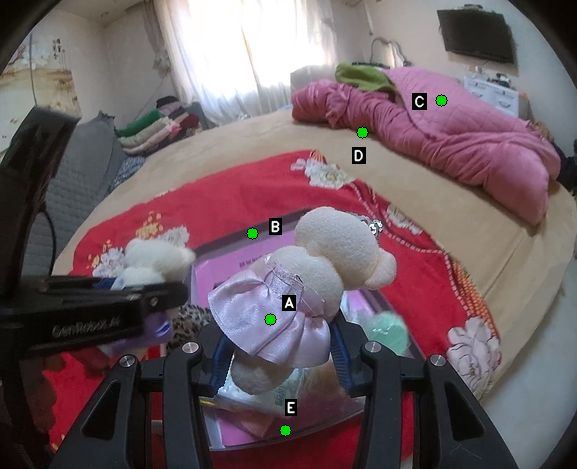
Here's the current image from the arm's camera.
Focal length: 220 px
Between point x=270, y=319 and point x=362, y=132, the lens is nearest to point x=270, y=319.
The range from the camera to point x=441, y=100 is 0.467 m.
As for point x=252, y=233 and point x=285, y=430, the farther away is point x=252, y=233.
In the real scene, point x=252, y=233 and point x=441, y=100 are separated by 0.732 m, point to point.
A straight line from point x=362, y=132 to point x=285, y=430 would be 0.940 m long.
